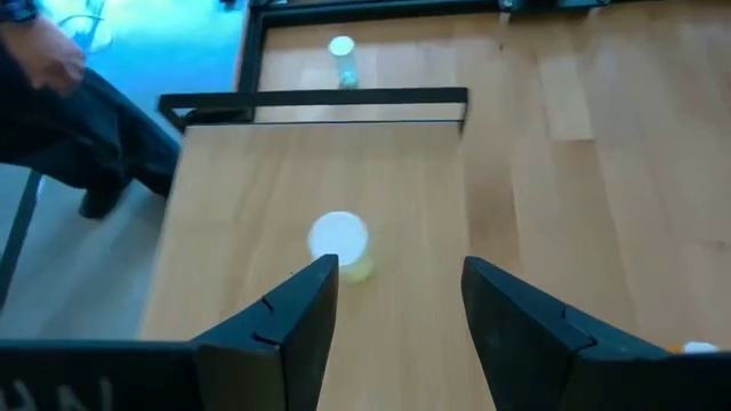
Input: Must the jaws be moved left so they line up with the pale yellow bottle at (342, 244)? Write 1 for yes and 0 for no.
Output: 1
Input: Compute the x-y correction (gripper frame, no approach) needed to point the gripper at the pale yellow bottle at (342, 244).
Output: Left 0.9in, then down 0.8in.
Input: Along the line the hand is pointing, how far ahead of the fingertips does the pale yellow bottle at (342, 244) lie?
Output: Around 2.4in.
